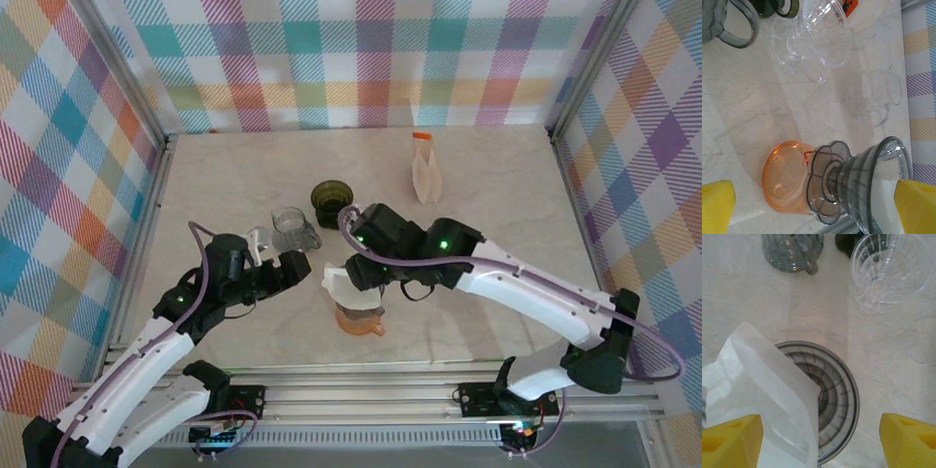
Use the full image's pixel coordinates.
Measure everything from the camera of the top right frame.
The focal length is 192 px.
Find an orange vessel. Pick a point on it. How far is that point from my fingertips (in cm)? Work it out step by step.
Where the fingertips would meet: pixel (814, 190), depth ~ 9.3 cm
Orange vessel: pixel (784, 178), depth ~ 28.6 cm
Forward = object depth - fingertip depth = 28.6 - 9.3 = 19.3 cm
Right of the fingertips ~ -4.4 cm
Down from the fingertips ~ 5.6 cm
Total distance = sqrt(forward**2 + right**2 + down**2) = sqrt(19.3**2 + (-4.4)**2 + 5.6**2) = 20.6 cm
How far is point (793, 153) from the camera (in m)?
0.298
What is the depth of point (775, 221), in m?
0.271
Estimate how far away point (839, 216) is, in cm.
22.8
